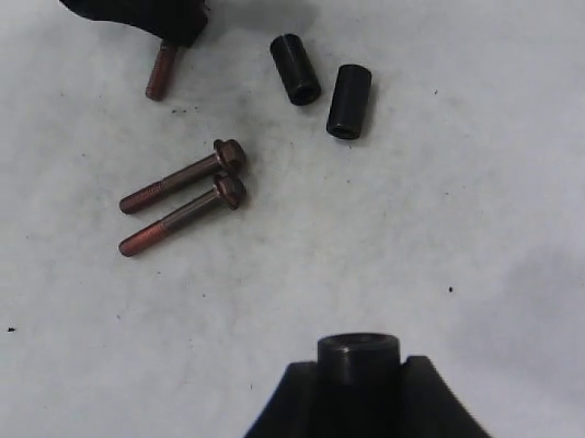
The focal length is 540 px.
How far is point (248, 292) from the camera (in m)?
0.266
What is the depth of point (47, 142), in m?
0.306
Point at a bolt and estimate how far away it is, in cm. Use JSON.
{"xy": [227, 192], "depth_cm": 26.6}
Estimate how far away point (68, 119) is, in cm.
30.7
